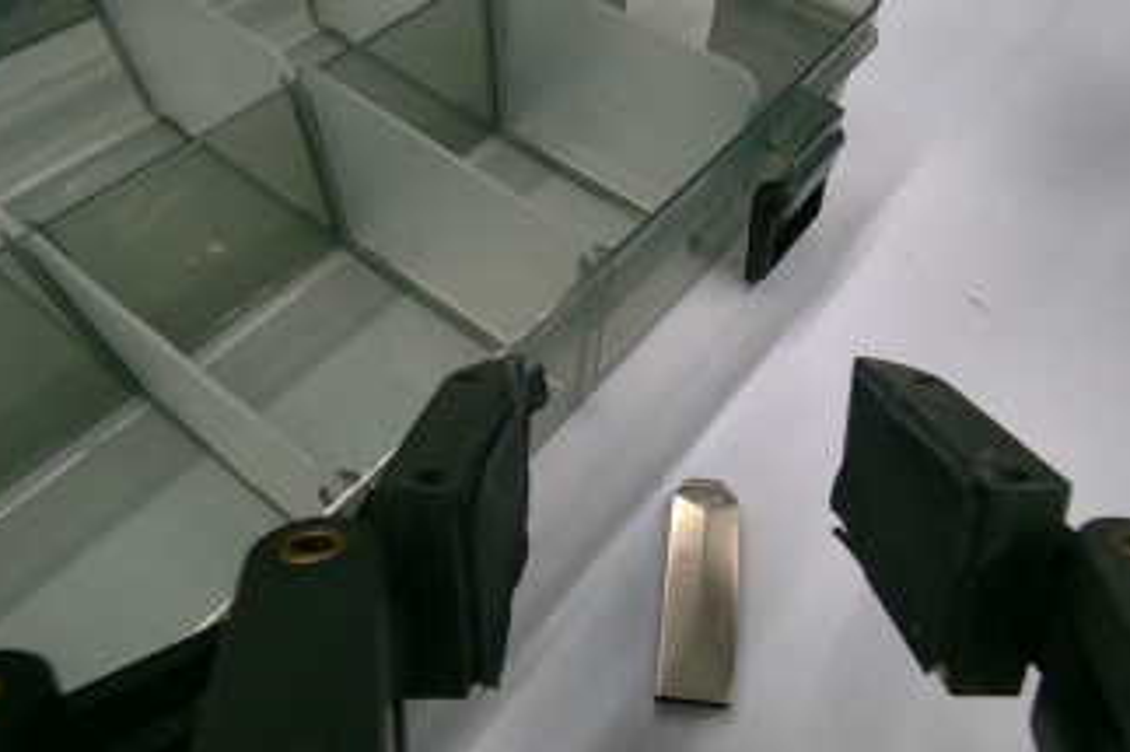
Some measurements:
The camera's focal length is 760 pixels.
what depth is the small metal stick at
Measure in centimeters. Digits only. 12.4
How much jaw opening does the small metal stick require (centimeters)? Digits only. 1.2
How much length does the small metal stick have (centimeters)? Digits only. 3.7
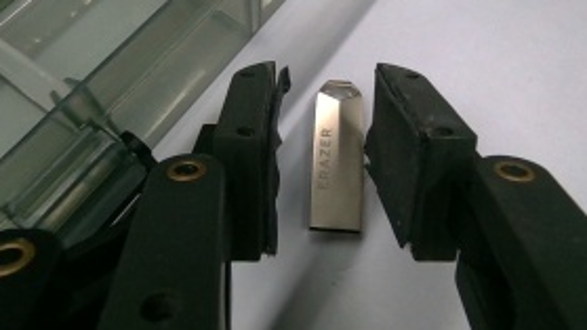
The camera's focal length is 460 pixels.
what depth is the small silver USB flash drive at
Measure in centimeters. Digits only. 10.9
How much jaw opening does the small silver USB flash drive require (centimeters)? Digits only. 1.2
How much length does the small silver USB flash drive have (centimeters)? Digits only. 3.7
